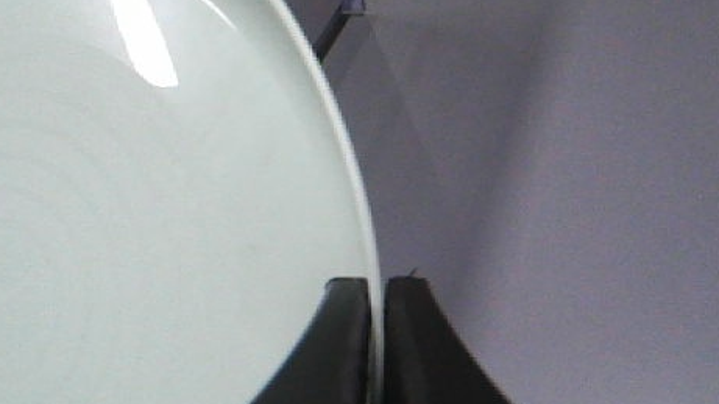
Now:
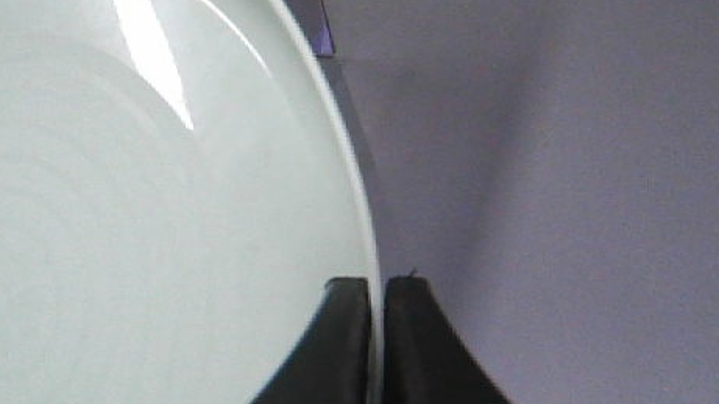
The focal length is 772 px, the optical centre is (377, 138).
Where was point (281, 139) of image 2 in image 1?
moved
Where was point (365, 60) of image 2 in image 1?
[393, 17]
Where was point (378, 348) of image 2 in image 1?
on the gripper
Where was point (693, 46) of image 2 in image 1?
[701, 0]
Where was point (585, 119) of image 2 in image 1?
[601, 65]
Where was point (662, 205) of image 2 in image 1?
[672, 137]
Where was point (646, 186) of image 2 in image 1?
[658, 122]
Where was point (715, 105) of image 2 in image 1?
out of view
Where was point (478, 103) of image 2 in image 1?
[500, 53]
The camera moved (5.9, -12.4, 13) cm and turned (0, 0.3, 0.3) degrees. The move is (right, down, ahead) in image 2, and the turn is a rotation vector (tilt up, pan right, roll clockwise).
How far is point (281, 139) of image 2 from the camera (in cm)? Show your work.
Same point in image 1: it moved, so can't triangulate
Depth ≈ 14.9 cm
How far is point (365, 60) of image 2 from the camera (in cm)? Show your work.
Same point in image 1: (393, 17)
Lens distortion: small
With the camera's turn undone = (393, 17) rotated by (0, -0.3, -0.3) degrees = (388, 17)
Shift in y = 17 - 60 = -43 px
Pixels from centre = 17 - 138 = -121 px
Depth = (focal length × move down - pixels from centre × move ahead) / shift = (772 × (-12.4) - (-121) × 13) / (-43) = (-9572.8 - (-1573)) / (-43) = -7999.8 / (-43) = 186.0 cm
